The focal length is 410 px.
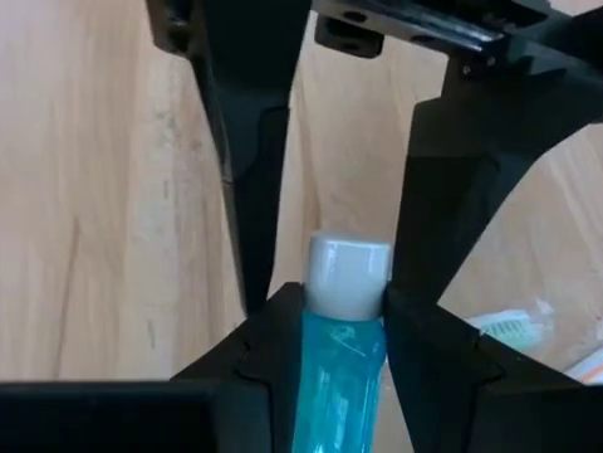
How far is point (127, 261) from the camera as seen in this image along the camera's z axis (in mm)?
187

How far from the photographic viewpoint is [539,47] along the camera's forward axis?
0.102 metres

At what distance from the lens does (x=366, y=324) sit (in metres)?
0.099

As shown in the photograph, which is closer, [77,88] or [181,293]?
[181,293]

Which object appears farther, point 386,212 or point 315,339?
point 386,212

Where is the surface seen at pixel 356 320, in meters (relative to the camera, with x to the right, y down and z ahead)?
(0.013, 0.023, 0.099)

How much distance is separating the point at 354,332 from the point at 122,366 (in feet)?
0.386

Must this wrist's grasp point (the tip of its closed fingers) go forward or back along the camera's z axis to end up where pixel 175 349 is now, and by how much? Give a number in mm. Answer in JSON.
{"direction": "forward", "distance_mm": 62}

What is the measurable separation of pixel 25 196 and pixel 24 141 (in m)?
0.034

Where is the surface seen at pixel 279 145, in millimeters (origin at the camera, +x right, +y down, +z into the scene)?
(-5, -18, 88)

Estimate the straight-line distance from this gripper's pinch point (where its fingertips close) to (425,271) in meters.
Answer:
0.025

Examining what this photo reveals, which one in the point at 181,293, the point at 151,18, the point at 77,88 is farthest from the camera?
the point at 77,88

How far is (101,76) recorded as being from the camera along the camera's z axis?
22.9cm

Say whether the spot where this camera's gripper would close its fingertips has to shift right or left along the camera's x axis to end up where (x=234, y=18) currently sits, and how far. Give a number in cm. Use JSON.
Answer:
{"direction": "left", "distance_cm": 2.3}

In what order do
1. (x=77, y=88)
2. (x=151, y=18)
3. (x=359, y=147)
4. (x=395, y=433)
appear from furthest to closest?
(x=77, y=88) → (x=359, y=147) → (x=395, y=433) → (x=151, y=18)

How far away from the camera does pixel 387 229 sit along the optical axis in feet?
0.617

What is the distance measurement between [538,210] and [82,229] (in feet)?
0.708

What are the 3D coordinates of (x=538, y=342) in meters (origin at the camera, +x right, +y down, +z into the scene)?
(0.097, 0.048, 0.164)

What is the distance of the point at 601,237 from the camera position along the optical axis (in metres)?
0.182

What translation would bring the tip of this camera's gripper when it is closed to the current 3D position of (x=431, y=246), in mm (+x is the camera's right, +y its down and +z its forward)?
(26, -14, 5)

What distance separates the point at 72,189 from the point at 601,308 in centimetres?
25.0

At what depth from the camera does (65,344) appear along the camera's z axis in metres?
0.174

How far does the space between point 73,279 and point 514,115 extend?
0.185m

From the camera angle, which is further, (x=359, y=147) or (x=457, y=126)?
(x=359, y=147)

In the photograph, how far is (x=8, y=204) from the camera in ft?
0.657

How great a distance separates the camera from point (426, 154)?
12.7cm

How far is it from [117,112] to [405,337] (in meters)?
0.200
